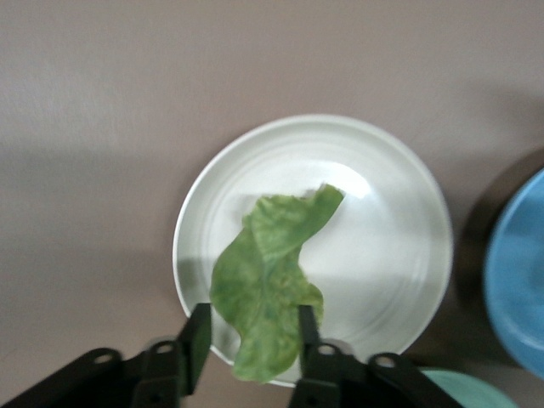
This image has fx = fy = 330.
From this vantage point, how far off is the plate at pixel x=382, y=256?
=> Around 9.9 in
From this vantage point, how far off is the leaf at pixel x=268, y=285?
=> Around 7.7 in
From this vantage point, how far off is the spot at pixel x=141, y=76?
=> Around 9.3 in
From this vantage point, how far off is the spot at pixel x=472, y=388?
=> Around 10.4 in
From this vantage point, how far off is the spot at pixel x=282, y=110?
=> Around 9.6 in
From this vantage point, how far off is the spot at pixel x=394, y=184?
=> Around 9.4 in
